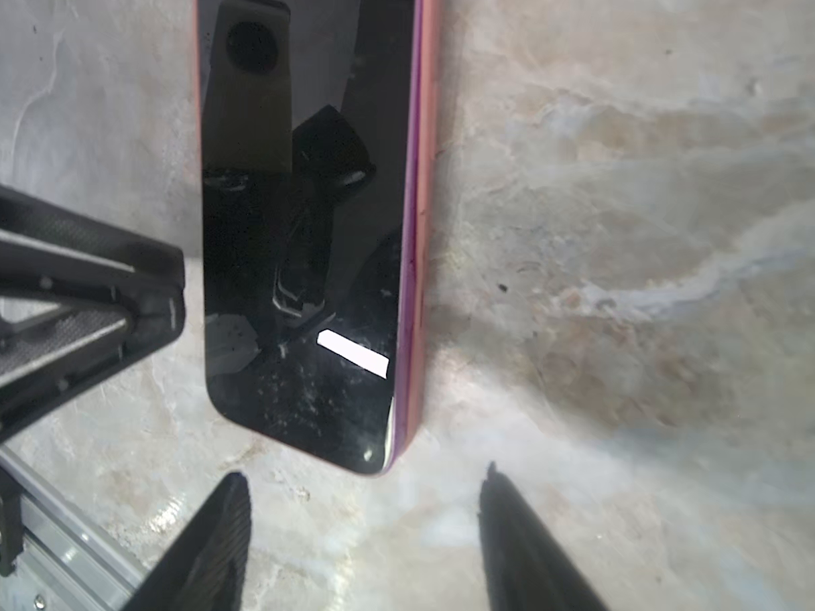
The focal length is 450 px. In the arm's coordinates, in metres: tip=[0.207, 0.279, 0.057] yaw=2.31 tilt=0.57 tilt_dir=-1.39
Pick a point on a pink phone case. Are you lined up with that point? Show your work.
Pink phone case: pixel (422, 128)
Where the gripper would land: (416, 419)
Gap right in the picture ≈ 0.001 m
Gap up in the picture ≈ 0.072 m
Picture right, in the arm's axes = (cos(yaw), sin(yaw)) = (cos(2.31), sin(2.31)) = (-0.674, 0.739)
Picture up, in the arm's axes = (-sin(yaw), cos(yaw)) = (-0.739, -0.674)
Move = gap right × picture right + gap up × picture up = 0.001 × (-0.674, 0.739) + 0.072 × (-0.739, -0.674) = (-0.054, -0.048) m
New position = tip + move = (0.207, 0.279) + (-0.054, -0.048) = (0.153, 0.231) m
Distance to move = √((-0.054)² + (-0.048)²) = 0.072 m
Lined up (within 0.02 m)? 0.072 ≥ 0.02, so no
